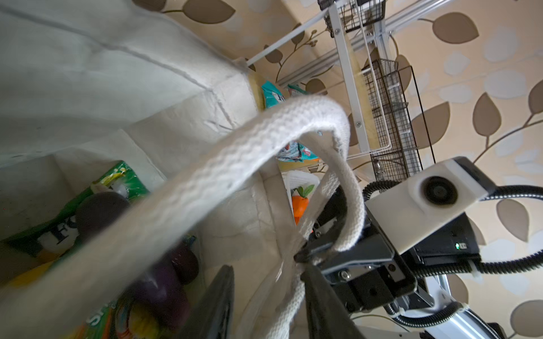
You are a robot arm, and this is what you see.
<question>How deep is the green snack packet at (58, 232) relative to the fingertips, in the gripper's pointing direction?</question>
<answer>10 centimetres</answer>
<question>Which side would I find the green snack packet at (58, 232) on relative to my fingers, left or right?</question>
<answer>left</answer>
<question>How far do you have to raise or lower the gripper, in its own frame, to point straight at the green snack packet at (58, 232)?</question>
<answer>down by 6 centimetres</answer>
